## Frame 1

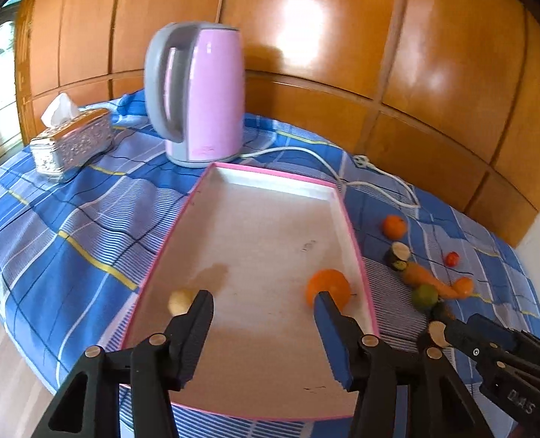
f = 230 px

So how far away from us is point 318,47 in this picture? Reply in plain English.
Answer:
That's 38.7 cm.
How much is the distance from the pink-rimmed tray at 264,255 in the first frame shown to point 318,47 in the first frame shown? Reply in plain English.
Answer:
The distance is about 45.1 cm.
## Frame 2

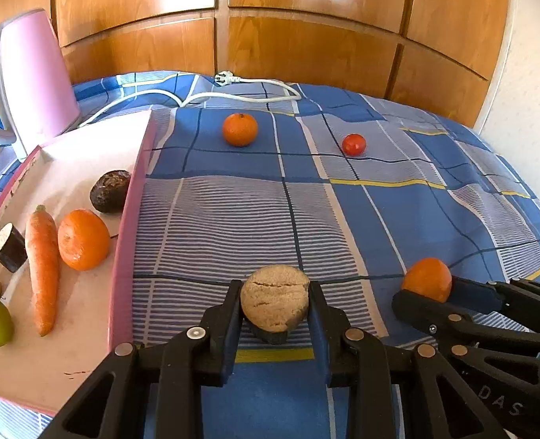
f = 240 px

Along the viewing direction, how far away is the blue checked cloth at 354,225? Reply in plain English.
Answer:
Depth: 18.5 cm.
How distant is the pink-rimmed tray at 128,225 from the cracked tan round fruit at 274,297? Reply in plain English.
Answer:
Just about 10.2 cm.
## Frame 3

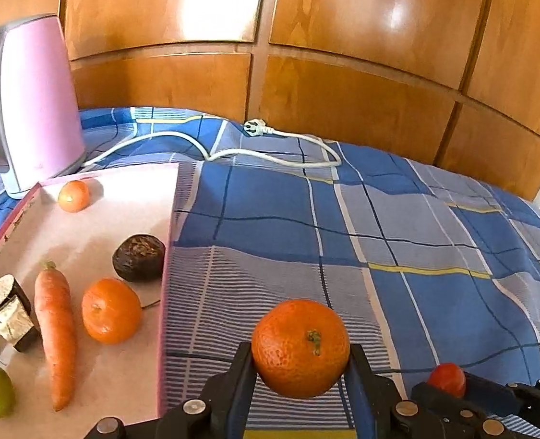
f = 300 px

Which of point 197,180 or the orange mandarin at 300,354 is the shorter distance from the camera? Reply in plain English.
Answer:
The orange mandarin at 300,354 is in front.
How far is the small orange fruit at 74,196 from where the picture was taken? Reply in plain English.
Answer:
Its depth is about 26.0 cm.
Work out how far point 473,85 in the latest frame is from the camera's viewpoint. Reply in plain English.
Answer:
Maybe 43.8 cm.
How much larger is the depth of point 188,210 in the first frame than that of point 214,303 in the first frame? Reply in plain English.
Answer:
That's about 6.4 cm.
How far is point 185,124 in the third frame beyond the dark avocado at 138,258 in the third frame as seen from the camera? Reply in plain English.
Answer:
Point 185,124 in the third frame sits 28.2 cm further back.
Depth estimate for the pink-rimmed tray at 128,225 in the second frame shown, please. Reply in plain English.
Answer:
The pink-rimmed tray at 128,225 in the second frame shown sits about 13.5 cm away.
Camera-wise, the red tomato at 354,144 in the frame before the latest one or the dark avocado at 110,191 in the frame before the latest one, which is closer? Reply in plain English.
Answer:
The dark avocado is nearer the lens.
